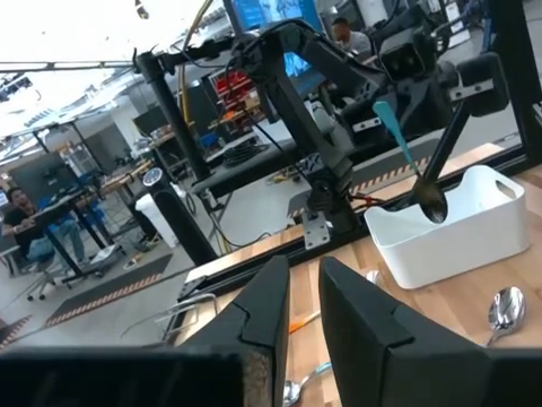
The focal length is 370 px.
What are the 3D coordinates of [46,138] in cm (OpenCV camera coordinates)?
(-306.4, -88.7, 497.0)

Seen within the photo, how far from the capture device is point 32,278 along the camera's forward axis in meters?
4.964

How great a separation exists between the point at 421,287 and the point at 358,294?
0.469 m

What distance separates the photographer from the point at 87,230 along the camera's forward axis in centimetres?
455.1

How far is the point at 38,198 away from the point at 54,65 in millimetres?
1706

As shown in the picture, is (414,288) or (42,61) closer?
(414,288)

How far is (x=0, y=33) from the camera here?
3.801m

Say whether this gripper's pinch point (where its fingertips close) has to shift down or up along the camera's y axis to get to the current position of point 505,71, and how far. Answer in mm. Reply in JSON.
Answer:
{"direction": "up", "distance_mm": 233}

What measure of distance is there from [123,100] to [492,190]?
533.9 cm

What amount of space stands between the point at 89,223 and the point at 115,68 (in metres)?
2.156

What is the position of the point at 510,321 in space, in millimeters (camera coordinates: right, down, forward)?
(251, 124, 378)

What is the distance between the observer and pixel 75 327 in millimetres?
3325

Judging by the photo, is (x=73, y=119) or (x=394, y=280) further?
(x=73, y=119)

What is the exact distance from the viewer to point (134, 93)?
5122 mm

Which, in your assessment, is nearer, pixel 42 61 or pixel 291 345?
pixel 291 345

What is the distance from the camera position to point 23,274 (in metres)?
4.884

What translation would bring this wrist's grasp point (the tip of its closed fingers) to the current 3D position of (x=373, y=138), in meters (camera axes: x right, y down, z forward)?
(0.128, -0.107, 0.384)

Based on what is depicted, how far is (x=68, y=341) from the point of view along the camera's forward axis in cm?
311.2

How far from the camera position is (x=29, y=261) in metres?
4.516

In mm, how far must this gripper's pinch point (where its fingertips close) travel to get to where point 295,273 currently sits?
591

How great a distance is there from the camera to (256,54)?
600 mm

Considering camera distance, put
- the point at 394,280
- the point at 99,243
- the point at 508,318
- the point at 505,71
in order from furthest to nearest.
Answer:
the point at 99,243 > the point at 505,71 > the point at 394,280 > the point at 508,318

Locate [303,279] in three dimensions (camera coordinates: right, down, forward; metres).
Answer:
(0.058, 0.137, 0.656)

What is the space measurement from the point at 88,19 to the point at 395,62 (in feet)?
16.918

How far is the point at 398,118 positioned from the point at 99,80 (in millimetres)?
5458

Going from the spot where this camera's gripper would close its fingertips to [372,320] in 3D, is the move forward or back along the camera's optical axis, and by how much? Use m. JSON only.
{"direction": "back", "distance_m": 0.042}

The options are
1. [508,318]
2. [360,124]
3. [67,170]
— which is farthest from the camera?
[67,170]
